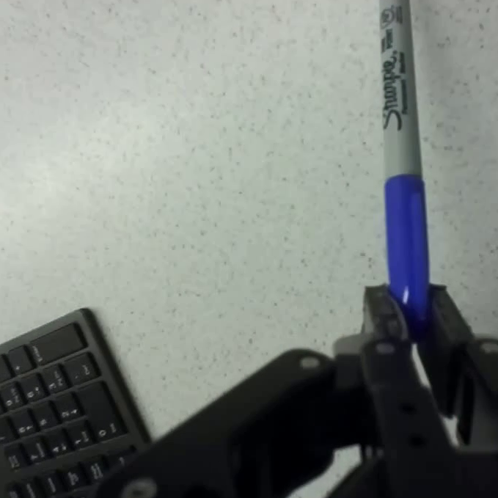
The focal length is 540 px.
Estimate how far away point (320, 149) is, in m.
0.238
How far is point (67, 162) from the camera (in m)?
0.297
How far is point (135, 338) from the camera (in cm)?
30.6
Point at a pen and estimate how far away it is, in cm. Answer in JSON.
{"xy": [405, 203], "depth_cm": 16.7}
